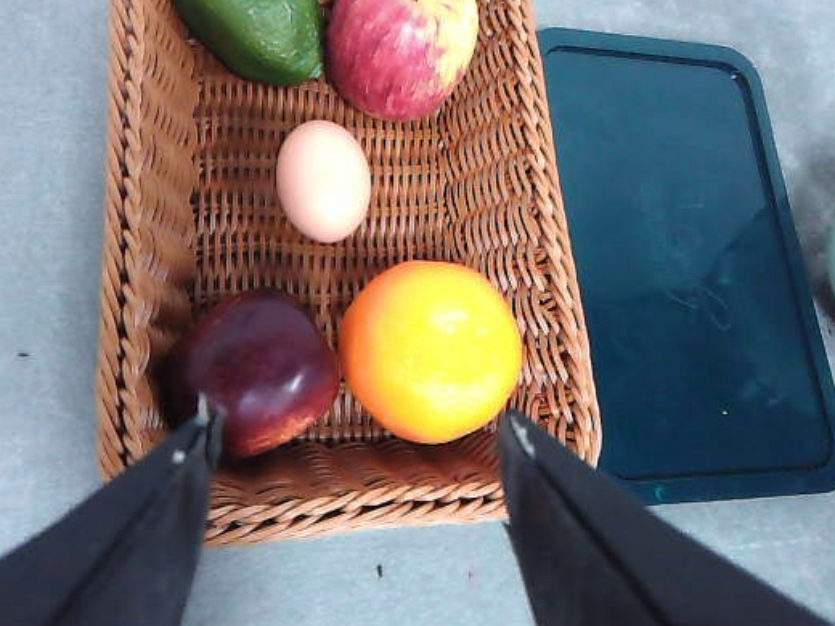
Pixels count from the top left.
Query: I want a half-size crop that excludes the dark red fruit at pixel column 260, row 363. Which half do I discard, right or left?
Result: left
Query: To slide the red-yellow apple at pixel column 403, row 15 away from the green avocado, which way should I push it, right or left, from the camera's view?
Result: right
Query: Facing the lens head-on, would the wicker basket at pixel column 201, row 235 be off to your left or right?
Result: right
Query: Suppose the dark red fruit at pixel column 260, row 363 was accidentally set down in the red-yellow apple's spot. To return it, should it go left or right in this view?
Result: left
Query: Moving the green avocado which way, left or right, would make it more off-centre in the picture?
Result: left
